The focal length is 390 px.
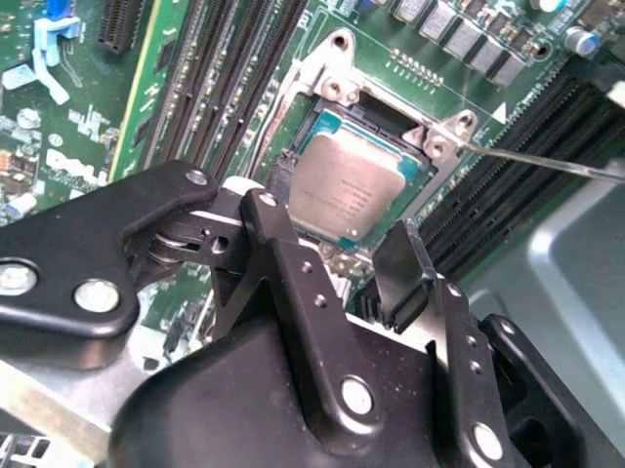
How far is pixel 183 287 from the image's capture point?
20.8 cm

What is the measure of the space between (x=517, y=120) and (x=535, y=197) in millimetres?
36

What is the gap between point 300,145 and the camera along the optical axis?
15.2 cm

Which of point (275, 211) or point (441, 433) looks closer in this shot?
point (441, 433)

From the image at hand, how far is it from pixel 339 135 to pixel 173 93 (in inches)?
2.45

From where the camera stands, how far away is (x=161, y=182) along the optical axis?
0.094m

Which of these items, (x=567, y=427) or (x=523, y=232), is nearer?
(x=567, y=427)

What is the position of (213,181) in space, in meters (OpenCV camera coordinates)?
(-0.027, -0.014, 0.107)

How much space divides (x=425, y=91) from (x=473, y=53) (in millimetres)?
20

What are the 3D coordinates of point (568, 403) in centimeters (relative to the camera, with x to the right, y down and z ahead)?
(6.4, 4.3, 9.5)

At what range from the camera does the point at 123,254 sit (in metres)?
0.070

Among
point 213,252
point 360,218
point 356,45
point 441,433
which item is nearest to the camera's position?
point 441,433

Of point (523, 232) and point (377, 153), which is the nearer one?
point (377, 153)

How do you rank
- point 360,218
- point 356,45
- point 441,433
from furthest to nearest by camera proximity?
point 360,218 → point 356,45 → point 441,433

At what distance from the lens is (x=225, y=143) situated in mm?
152

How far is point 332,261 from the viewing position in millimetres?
184

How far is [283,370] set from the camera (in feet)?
0.219

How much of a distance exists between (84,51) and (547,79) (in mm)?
165

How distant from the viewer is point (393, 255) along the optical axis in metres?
0.141

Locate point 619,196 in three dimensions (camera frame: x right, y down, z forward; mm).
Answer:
(124, -14, 154)

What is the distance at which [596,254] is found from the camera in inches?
6.02

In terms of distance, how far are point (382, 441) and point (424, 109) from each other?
0.118 meters

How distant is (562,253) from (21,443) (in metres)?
0.293
